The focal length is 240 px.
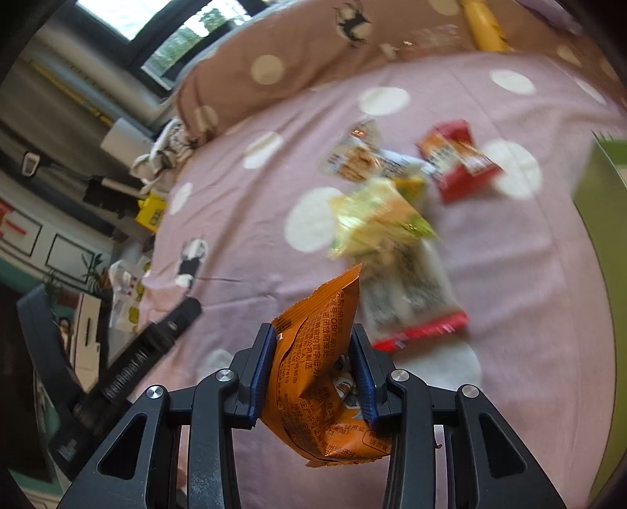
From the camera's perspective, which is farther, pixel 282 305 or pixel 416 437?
pixel 282 305

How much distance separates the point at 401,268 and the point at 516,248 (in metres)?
0.093

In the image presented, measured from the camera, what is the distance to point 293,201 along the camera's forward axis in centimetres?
25.5

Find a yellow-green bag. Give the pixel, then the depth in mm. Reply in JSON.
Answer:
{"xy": [376, 215], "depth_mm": 149}

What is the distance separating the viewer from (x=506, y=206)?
0.464 feet

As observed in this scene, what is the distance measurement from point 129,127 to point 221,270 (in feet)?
3.189

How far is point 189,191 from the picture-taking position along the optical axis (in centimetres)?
39.1

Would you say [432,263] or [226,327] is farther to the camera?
[226,327]

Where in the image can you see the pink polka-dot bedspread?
(529, 298)

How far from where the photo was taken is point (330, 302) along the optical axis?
3.69 inches

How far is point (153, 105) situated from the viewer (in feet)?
2.596

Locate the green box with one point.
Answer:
(599, 188)

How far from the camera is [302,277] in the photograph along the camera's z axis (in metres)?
0.214

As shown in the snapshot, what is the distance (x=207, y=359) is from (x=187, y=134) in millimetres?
545

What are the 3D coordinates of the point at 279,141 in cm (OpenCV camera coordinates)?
(-4.6, -18.1, 31.1)

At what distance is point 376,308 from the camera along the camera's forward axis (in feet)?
0.531

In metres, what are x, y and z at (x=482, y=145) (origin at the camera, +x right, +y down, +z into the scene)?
(0.163, -0.117, 0.166)

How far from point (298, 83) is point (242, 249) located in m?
0.373

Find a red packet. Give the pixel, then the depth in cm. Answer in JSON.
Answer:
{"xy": [458, 160], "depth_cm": 15.6}

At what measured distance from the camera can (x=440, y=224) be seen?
0.168 meters

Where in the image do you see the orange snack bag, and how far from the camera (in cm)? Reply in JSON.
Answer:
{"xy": [321, 376], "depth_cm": 8.4}
